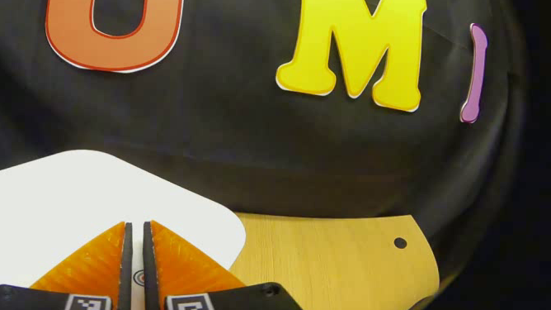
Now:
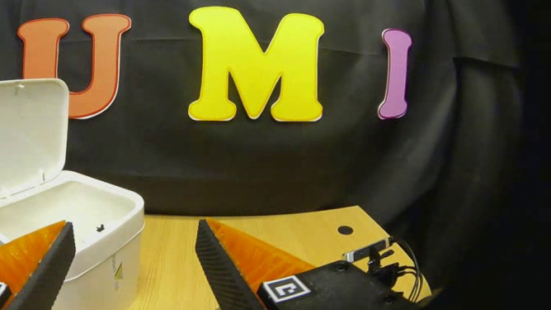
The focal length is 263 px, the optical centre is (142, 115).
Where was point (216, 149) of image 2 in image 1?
[297, 132]
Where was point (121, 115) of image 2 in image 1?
[180, 72]
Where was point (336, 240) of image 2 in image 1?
[391, 254]
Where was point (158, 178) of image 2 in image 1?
[216, 163]
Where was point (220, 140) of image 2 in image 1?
[304, 121]
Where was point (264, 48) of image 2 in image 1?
[372, 10]
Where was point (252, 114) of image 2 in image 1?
[352, 91]
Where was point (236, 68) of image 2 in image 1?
[340, 28]
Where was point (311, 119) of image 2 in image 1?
[408, 109]
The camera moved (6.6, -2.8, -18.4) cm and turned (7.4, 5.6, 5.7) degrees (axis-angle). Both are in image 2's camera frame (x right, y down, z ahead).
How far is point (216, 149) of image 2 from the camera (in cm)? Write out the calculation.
Same point in image 1: (297, 132)
Lens distortion: too large to triangulate
Estimated depth ~ 61.4 cm
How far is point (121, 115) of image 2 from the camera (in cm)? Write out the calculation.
Same point in image 1: (180, 72)
Lens distortion: too large to triangulate
Estimated depth ~ 63.7 cm
